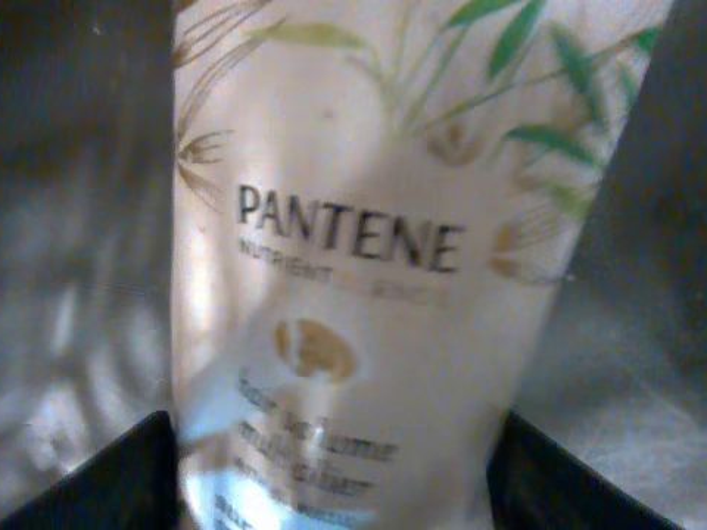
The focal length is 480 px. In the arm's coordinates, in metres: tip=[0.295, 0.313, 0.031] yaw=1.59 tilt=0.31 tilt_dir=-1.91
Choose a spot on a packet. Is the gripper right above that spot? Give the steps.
Packet: pixel (399, 125)
Spot straight below the gripper: (328, 435)
Error right in the image ≈ 0.013 m
Error up in the image ≈ 0.060 m
Image right, in the arm's axes = (cos(yaw), sin(yaw)) = (cos(1.59), sin(1.59)) = (-0.019, 1.000)
Image up, in the arm's axes = (-sin(yaw), cos(yaw)) = (-1.000, -0.019)
Move = error right * image right + error up * image up = 0.013 * (-0.019, 1.000) + 0.060 * (-1.000, -0.019) = (-0.060, 0.012) m
Goal = tip + move = (0.295, 0.313) + (-0.060, 0.012) = (0.235, 0.325) m
Length of the move = sqrt((-0.060)^2 + 0.012^2) = 0.061 m
Lined up (within 0.02 m)? 0.061 >= 0.02, so no
